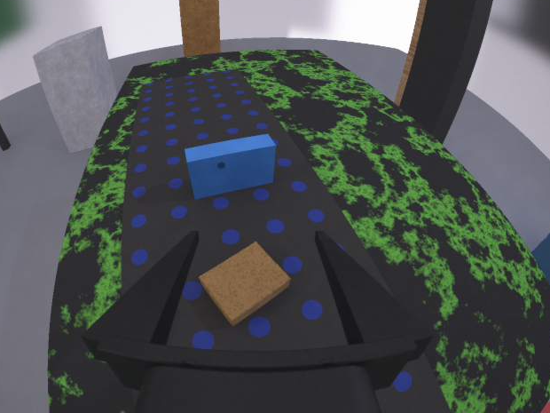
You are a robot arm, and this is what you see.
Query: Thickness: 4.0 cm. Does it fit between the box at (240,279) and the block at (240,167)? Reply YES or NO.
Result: YES
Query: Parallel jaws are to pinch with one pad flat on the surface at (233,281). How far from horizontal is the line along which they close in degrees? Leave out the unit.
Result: 90
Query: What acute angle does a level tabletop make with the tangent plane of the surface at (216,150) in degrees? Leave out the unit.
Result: 0
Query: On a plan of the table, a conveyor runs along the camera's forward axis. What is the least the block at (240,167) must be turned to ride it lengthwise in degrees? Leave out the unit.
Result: 65
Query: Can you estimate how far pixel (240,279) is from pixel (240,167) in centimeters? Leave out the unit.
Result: 11.1
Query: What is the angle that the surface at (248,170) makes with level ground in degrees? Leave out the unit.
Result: 90
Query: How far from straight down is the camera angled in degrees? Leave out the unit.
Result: 42
